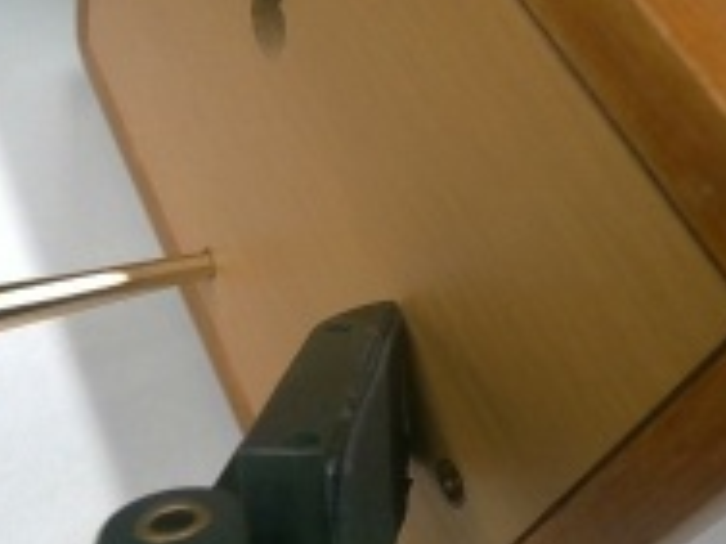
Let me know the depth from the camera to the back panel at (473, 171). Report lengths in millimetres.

approx. 79 millimetres

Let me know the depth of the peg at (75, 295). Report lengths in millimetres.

approx. 153 millimetres

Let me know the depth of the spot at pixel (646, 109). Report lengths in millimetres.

approx. 60 millimetres

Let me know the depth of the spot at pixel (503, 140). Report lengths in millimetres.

approx. 75 millimetres

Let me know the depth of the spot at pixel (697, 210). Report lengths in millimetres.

approx. 57 millimetres

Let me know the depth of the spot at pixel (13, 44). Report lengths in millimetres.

approx. 235 millimetres

